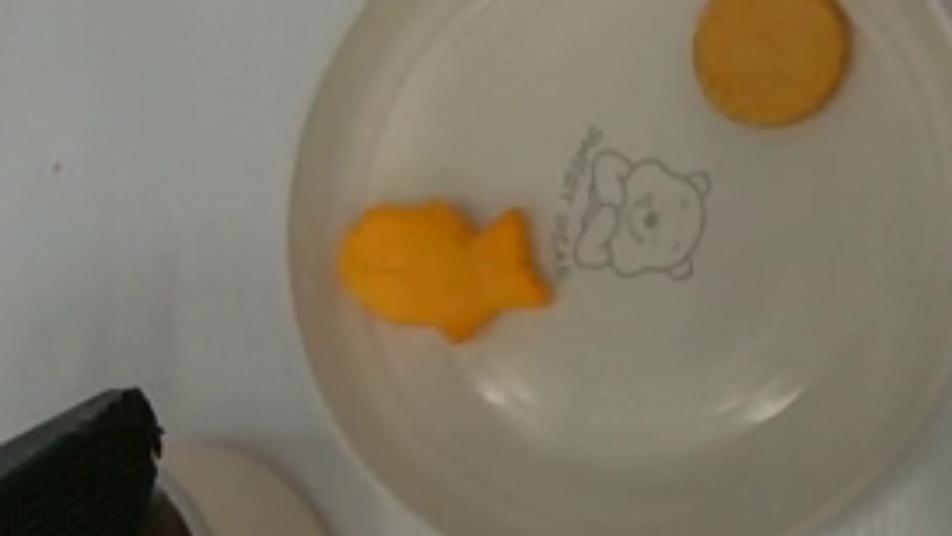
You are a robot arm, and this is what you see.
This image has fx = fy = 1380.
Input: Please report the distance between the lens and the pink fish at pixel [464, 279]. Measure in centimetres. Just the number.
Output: can't see any pink fish
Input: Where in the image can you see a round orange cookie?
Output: [775, 47]
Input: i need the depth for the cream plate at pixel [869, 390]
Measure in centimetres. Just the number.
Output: 34.5
